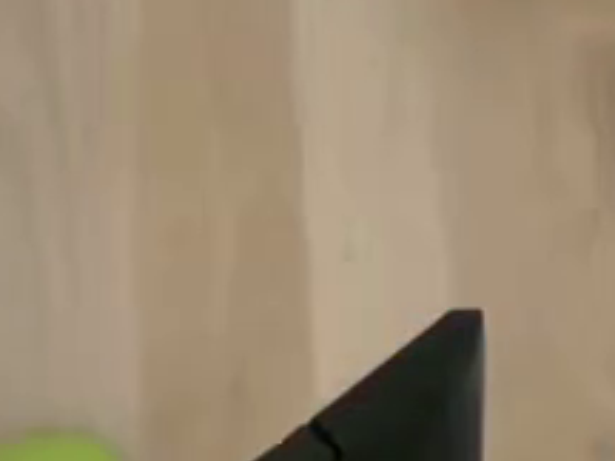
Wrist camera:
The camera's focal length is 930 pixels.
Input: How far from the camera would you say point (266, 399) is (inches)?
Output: The camera sees point (266, 399) at a depth of 10.7 inches.
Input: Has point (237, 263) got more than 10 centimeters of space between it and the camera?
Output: yep
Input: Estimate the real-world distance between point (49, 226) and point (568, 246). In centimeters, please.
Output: A string stretched from point (49, 226) to point (568, 246) would measure 16.5 centimeters.
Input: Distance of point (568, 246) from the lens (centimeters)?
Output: From the viewpoint of this photo, point (568, 246) is 31.5 centimeters away.
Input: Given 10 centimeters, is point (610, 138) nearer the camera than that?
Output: nope
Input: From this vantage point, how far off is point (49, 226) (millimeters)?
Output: Measured from the camera, point (49, 226) is 267 millimeters away.
